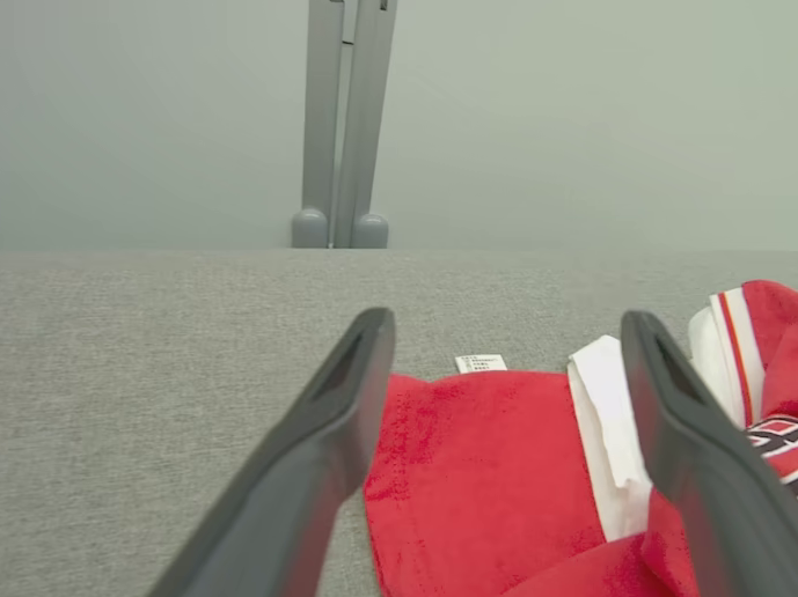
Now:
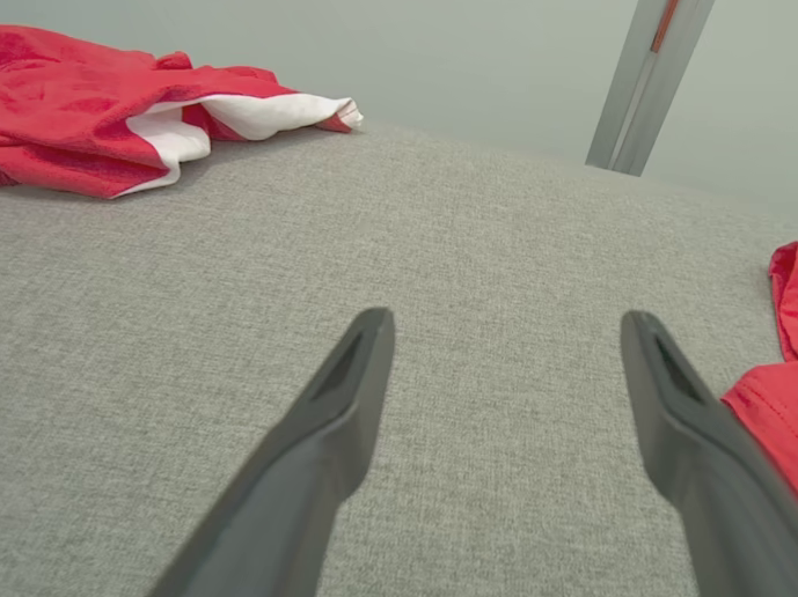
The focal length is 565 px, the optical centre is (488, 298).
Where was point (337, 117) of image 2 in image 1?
out of view
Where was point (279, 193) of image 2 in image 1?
out of view
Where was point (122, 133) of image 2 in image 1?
out of view
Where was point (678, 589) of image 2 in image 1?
out of view
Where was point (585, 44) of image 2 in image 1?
[260, 78]
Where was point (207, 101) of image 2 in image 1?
out of view
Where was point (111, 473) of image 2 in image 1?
out of view
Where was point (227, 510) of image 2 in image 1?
on the gripper
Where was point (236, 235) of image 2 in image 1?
out of view
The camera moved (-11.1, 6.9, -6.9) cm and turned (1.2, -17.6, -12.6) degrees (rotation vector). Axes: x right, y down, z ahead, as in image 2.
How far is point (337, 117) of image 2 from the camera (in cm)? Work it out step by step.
Same point in image 1: out of view, so can't triangulate
Depth ≈ 37.2 cm
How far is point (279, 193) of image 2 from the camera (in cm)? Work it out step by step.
Same point in image 1: out of view, so can't triangulate
Depth ≈ 29.4 cm
